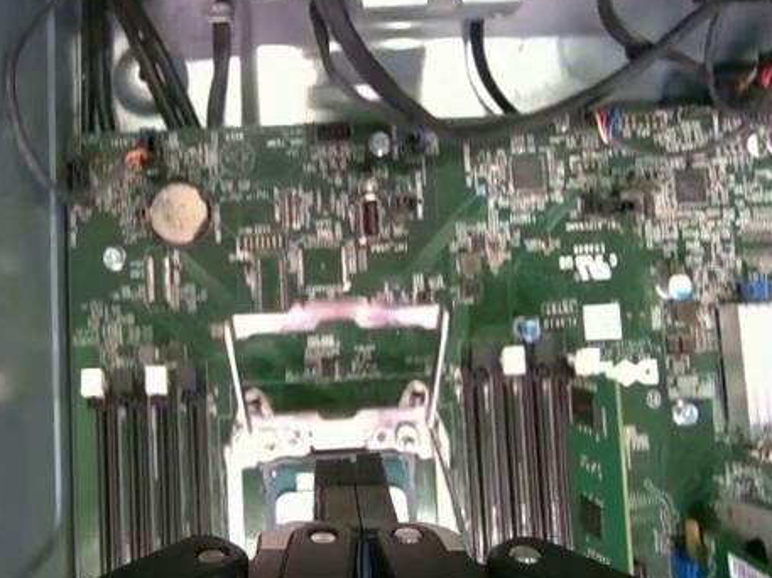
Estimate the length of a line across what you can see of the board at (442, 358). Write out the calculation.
Physical span ≈ 22.6 cm
Edges: (71, 358), (722, 358)
Span in pixels = 722 - 71 = 651 px
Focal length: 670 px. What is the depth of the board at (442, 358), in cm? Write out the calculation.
Distance = focal length × physical span / span in pixels = 670 × 22.6 / 651 = 23.3 cm
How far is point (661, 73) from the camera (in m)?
0.252
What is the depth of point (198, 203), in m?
0.229
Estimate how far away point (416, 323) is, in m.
0.231
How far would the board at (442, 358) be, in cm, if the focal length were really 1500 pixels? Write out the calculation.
Distance = focal length × physical span / span in pixels = 1500 × 22.6 / 651 = 52.1 cm
